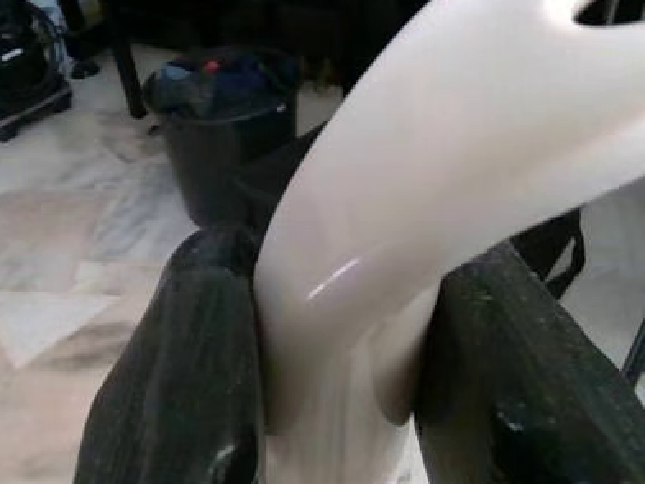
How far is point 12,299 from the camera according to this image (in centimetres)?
116.8

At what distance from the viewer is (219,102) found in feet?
3.679

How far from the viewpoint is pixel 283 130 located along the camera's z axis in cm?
116.1

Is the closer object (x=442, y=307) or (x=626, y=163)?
(x=442, y=307)

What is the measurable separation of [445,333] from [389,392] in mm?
11

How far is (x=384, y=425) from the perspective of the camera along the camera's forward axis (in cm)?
8.4

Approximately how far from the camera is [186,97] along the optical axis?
113.6 cm

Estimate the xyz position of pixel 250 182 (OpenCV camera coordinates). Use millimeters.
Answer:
(-106, -86, 961)

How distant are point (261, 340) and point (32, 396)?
1.054m

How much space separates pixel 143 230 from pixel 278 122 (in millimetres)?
374

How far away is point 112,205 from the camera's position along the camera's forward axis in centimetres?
136.9

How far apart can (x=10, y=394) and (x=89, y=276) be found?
27.9 centimetres

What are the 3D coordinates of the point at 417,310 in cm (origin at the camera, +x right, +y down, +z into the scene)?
(1.0, 0.7, 7.0)

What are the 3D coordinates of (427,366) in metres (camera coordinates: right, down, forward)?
(0.012, 0.014, 0.078)

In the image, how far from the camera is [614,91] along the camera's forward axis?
91mm

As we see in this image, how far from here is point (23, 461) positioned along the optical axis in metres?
0.910

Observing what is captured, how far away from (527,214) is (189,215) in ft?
4.069

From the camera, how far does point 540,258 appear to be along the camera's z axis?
103.6 centimetres

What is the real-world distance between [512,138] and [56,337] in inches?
44.13
